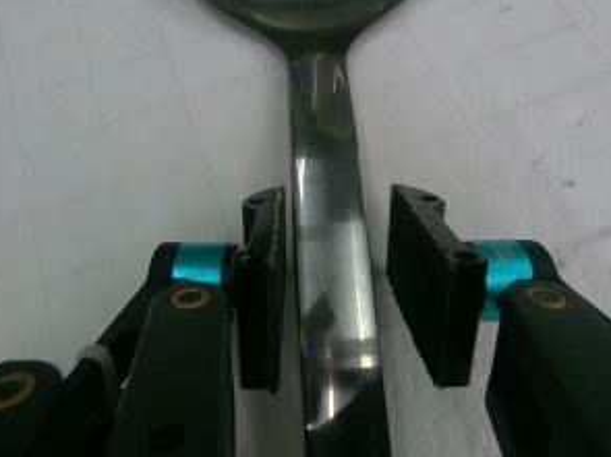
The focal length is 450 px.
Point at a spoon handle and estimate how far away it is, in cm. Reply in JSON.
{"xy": [344, 406], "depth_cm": 7.8}
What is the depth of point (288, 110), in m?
0.12
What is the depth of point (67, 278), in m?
0.11
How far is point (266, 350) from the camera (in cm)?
7.4
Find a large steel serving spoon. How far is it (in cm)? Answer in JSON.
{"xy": [309, 3], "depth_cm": 13.7}
